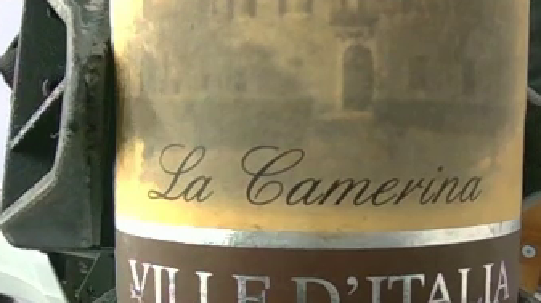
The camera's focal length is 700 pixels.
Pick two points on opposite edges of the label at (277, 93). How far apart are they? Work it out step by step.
Physical span ≈ 6.3 cm
Opposite edges: (121, 93), (524, 93)
Span in pixels = 524 − 121 = 403 px
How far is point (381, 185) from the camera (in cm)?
9.7
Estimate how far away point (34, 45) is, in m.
0.18
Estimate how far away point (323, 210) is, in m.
0.10
